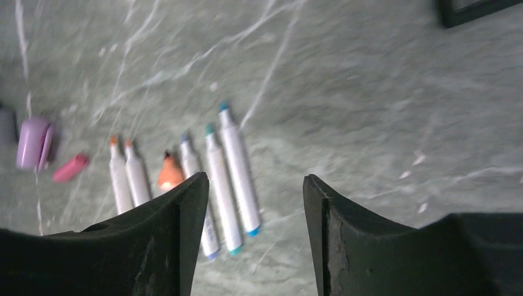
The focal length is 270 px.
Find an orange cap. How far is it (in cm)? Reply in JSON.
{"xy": [171, 177], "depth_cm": 21.5}
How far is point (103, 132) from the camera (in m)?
0.226
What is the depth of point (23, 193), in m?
0.252
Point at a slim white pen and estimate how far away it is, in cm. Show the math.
Position in the image: (214, 153)
Edge pixels: (207, 125), (235, 253)
Apparent span = √((235 − 207)² + (253 − 125)²) = 131 px
Physical span ≈ 11.1 cm
Distance from the camera = focal length × physical span / apparent span = 270 × 11.1 / 131 = 22.9 cm
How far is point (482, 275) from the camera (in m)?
0.031
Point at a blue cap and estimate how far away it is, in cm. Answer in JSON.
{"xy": [253, 232], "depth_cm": 22.2}
